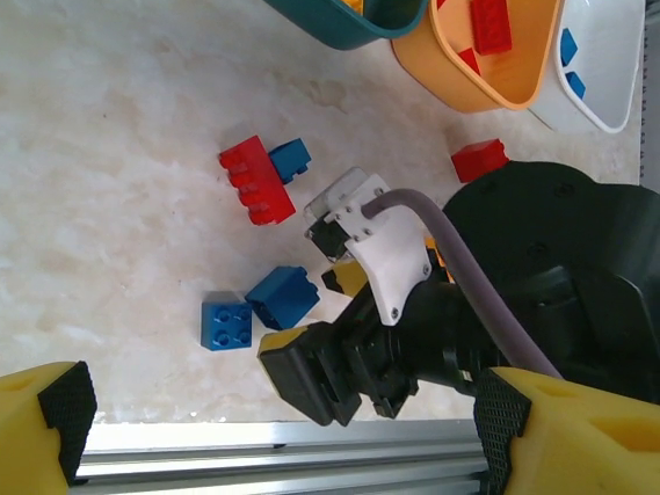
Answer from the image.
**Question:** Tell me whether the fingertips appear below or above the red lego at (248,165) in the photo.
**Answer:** below

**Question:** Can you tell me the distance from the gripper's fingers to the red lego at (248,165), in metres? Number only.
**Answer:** 0.241

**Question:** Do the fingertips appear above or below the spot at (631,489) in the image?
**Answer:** above

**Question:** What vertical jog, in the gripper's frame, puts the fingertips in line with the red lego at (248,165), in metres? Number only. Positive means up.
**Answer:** -0.034

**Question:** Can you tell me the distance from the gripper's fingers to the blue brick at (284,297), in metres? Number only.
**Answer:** 0.238

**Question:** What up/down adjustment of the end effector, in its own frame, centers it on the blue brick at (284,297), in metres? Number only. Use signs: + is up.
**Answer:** -0.123

